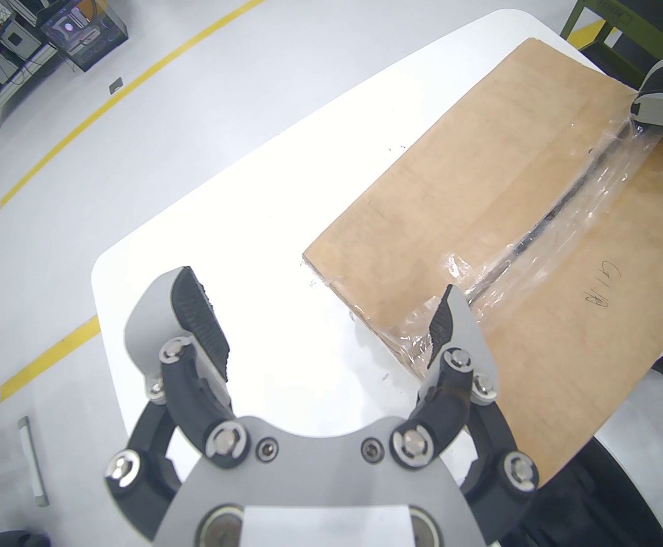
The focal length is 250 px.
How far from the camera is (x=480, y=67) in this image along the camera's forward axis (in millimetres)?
391

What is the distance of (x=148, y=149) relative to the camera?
1432 mm

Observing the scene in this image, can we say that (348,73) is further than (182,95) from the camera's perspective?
No

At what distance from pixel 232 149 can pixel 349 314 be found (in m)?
1.30

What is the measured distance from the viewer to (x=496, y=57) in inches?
15.32

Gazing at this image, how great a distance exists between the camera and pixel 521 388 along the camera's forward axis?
0.16 meters

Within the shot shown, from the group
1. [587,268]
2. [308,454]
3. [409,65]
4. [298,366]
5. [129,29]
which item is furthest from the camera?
[129,29]

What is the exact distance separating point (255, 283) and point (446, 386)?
359 mm

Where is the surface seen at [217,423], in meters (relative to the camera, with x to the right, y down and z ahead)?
(-0.028, 0.040, 0.065)

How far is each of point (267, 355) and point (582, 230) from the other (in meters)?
0.38

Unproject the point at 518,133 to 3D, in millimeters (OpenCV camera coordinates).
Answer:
(165, -120, 197)

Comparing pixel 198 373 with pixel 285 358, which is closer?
pixel 198 373

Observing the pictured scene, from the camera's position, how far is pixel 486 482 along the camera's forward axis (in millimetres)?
64

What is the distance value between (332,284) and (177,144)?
1.65 meters

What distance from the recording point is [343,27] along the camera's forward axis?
1.37m

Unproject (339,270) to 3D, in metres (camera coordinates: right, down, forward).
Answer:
(0.014, -0.005, 0.206)

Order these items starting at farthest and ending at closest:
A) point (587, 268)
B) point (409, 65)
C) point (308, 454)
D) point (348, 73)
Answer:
1. point (348, 73)
2. point (409, 65)
3. point (587, 268)
4. point (308, 454)

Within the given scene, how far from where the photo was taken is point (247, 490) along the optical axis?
5.2 cm

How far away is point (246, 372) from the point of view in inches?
14.70

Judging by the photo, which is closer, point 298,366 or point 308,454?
point 308,454

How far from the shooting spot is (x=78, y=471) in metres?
1.06

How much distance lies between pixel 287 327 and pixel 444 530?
1.114 ft

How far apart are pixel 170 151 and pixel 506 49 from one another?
160.1 cm
